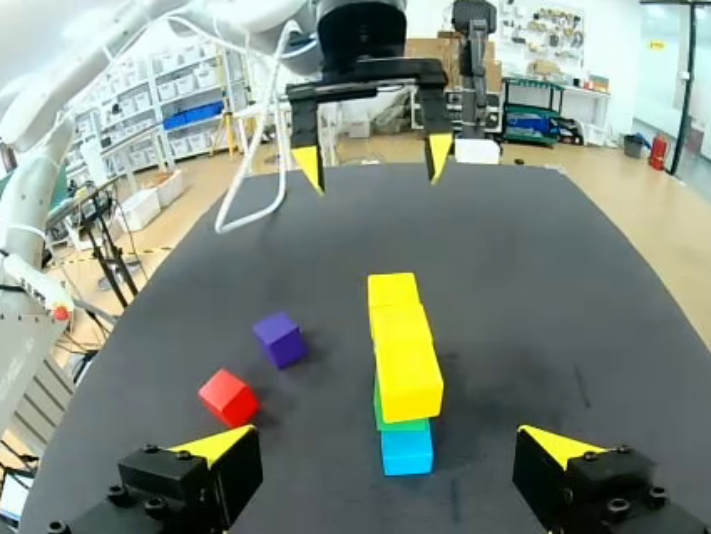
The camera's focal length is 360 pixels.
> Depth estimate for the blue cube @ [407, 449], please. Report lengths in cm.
Roughly 20.1 centimeters
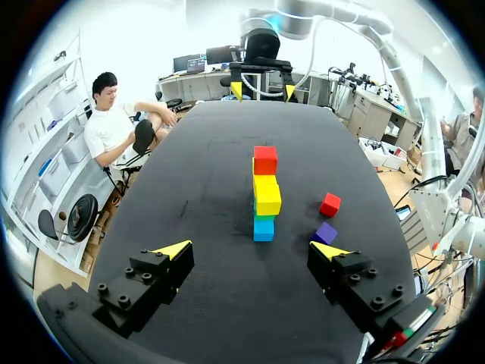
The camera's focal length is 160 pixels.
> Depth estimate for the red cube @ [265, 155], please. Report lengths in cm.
Roughly 21.1 centimeters
